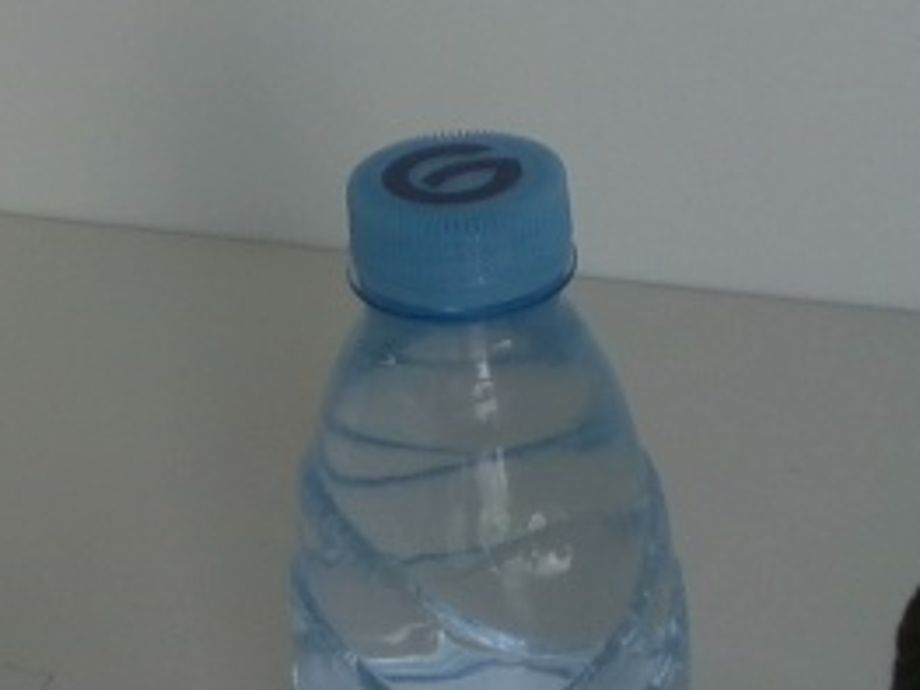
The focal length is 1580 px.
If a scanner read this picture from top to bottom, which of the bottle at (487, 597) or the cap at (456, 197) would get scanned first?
The cap.
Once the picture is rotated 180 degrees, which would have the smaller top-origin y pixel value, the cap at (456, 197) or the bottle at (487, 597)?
The bottle.
